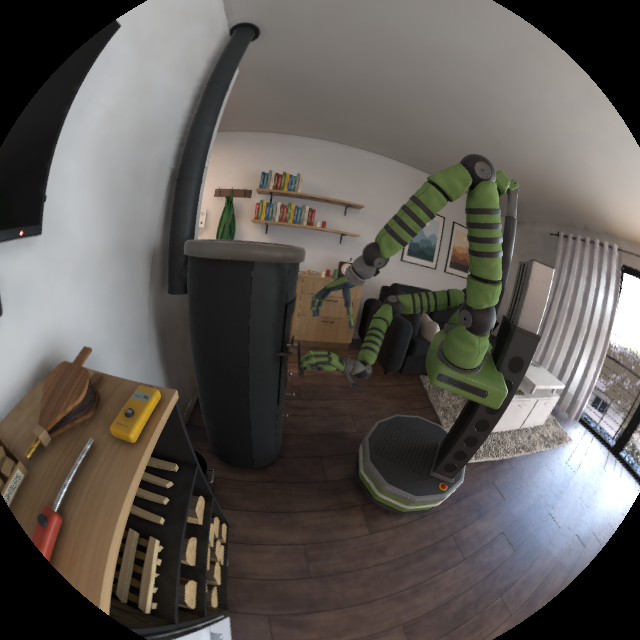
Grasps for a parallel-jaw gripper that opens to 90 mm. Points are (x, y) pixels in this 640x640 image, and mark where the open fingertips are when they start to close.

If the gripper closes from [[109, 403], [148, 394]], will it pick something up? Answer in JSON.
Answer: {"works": false, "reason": "finger_hits_object"}

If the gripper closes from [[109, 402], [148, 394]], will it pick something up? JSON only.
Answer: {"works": false, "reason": "finger_hits_object"}

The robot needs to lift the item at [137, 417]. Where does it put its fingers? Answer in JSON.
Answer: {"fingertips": [[118, 410], [157, 421]]}

